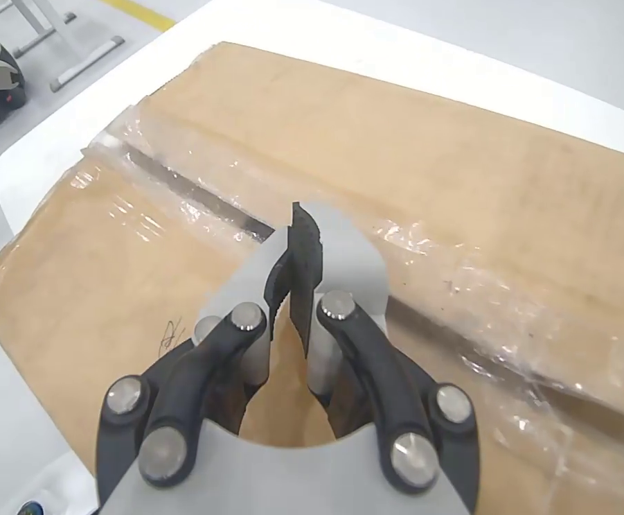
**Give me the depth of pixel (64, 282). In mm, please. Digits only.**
167

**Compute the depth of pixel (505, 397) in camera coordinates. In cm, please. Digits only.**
11.4

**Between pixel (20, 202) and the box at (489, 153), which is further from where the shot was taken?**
pixel (20, 202)

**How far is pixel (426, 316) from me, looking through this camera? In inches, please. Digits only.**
5.0

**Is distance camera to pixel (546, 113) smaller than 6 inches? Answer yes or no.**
no

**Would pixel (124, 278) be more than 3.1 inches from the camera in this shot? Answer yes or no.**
yes

